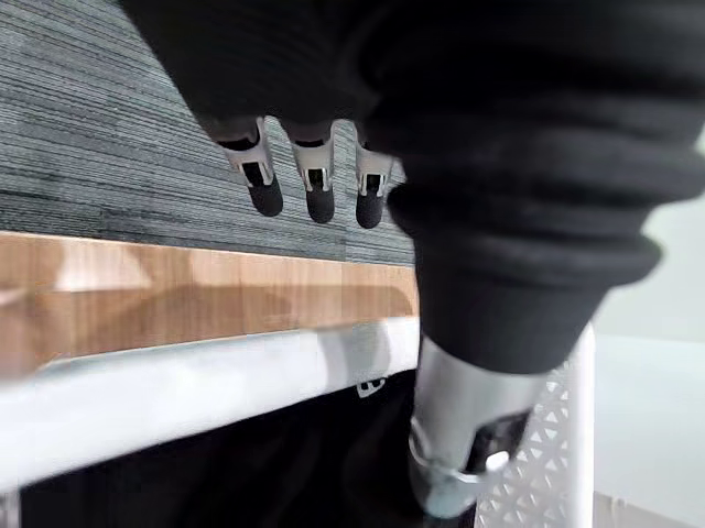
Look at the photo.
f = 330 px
Input: For point (25, 370) and point (332, 110), which is farther from the camera? Reply in plain English.
Output: Ranking point (25, 370) and point (332, 110) by depth, the farther comes out as point (25, 370).
Input: Would point (76, 21) be more than 200 mm from the camera in this shot? Yes or no?
Output: Yes
Input: Check if point (527, 207) is closer to camera than point (36, 47). Yes or no?
Output: Yes
Input: Distance of point (332, 110) relative to point (366, 251), in mm? Reply in plain English.
Output: The vector from point (366, 251) to point (332, 110) has a length of 793 mm.
Input: Which is at a greater distance from the camera, point (293, 75) or point (366, 251)? Reply in plain English.
Output: Of point (293, 75) and point (366, 251), the one with the larger depth is point (366, 251).
Input: Tell me how far it is between point (527, 207) and point (76, 21). [mm] Reply in plain English.
Output: The straight-line distance between point (527, 207) and point (76, 21) is 713 mm.
Input: Length of the straight line joining point (25, 370) and point (36, 47), in mm? Reply in plain English.
Output: The 3D distance between point (25, 370) and point (36, 47) comes to 612 mm.
